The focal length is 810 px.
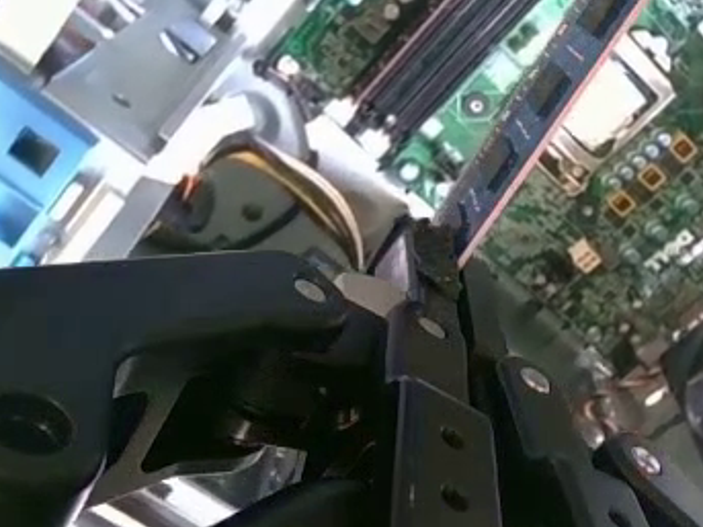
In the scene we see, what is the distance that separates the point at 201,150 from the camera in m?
0.277

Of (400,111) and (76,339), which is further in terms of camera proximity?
(400,111)

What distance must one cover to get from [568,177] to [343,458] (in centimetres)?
29.6

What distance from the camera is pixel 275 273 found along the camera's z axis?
0.112 metres

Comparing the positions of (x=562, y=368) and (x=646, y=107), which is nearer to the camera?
(x=646, y=107)

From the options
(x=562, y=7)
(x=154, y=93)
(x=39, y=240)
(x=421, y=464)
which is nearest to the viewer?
(x=421, y=464)

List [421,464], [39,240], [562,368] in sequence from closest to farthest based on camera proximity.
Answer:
[421,464] → [39,240] → [562,368]

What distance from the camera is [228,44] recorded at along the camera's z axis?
1.148 feet

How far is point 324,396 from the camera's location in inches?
4.37

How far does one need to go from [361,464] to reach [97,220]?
162 millimetres

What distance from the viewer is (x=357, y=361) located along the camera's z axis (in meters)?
0.112

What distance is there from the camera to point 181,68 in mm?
304

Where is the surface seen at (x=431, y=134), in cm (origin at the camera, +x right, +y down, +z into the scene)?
(3.7, -5.9, 37.4)

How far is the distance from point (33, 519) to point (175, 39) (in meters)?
0.302

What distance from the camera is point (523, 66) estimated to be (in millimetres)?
357

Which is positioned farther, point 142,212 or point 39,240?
point 142,212

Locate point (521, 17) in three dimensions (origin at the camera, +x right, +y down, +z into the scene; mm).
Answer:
(72, -103, 342)

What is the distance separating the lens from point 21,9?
21.5 cm

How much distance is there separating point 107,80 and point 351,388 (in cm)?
17.7

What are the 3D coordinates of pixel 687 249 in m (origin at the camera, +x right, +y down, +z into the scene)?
(0.166, -0.007, 0.390)

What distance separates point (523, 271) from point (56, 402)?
34.8 centimetres

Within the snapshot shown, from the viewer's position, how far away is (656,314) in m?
0.408
